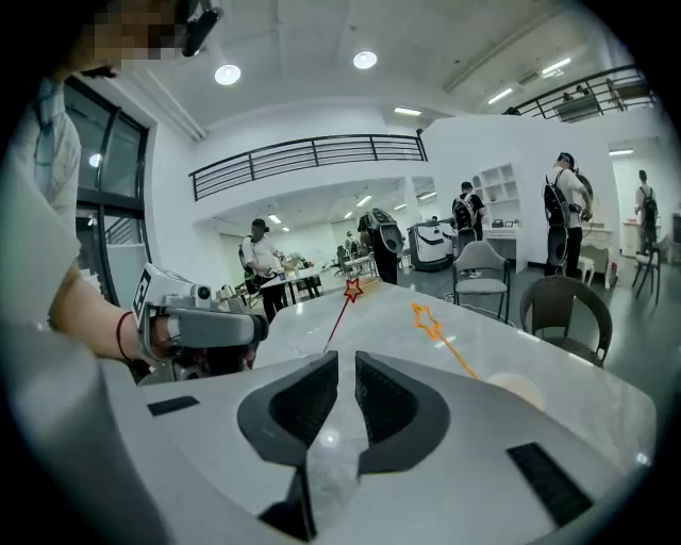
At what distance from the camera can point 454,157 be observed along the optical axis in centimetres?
278.8

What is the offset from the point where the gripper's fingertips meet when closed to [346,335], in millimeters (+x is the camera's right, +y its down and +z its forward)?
(18, 139, 378)

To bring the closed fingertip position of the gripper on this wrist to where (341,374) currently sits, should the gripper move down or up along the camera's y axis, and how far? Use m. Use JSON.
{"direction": "down", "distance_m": 0.174}

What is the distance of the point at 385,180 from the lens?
12.245ft

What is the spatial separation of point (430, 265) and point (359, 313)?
3181mm

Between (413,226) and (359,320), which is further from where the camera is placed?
(413,226)

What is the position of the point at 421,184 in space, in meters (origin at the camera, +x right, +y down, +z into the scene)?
(2.292, -2.606, 4.052)

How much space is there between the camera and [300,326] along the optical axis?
24.25 inches

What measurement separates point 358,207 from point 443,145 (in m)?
2.932

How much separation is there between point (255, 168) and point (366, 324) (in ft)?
13.744

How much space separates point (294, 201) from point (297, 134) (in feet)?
5.511

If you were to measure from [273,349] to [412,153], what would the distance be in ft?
17.277

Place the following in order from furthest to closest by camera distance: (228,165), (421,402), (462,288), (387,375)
(228,165) → (462,288) → (387,375) → (421,402)

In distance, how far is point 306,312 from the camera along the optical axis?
74.6 cm

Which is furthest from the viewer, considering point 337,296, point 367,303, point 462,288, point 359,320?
point 462,288

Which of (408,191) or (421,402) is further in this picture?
(408,191)

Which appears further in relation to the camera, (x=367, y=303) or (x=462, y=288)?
(x=462, y=288)

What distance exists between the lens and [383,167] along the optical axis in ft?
11.738

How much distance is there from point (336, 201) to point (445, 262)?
338.9 cm

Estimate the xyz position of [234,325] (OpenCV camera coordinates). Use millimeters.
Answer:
(-86, 40, 111)

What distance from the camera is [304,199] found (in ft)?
12.912

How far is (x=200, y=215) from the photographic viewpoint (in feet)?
9.567

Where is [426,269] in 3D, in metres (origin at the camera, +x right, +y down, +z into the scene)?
(1.837, -0.100, 3.324)

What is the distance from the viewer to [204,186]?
2.832 m

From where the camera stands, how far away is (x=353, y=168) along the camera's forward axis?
3.478m

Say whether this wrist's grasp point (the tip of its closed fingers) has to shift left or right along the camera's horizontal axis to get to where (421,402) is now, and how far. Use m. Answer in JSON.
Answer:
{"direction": "right", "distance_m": 0.037}

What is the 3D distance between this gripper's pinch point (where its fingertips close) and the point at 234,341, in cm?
7.9
